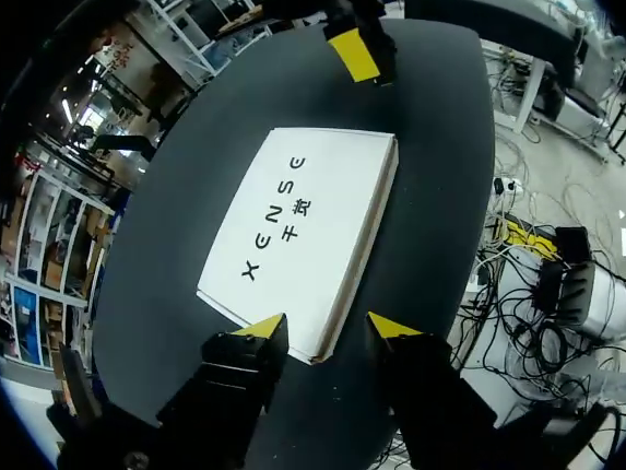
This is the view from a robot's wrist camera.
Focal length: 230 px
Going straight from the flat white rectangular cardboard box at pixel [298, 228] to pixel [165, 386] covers 330 millimeters.
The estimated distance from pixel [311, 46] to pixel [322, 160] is 415 millimeters.
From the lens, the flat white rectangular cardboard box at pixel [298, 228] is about 190 millimeters away.
